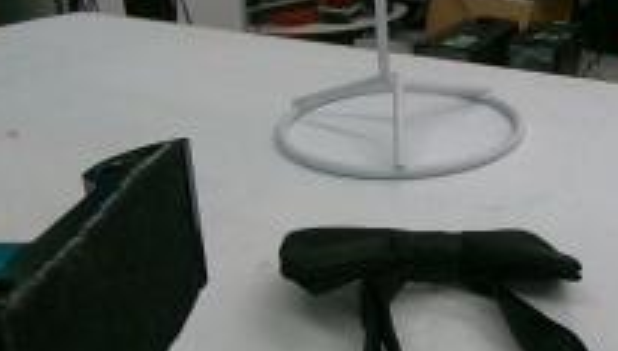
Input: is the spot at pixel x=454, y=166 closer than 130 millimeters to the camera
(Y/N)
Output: N.
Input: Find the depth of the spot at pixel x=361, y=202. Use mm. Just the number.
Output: 289
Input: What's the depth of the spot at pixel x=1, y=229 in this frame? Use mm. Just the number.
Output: 298
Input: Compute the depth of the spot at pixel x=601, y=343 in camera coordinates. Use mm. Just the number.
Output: 190
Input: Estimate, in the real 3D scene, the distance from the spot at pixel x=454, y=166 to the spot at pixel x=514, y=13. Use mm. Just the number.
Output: 2357
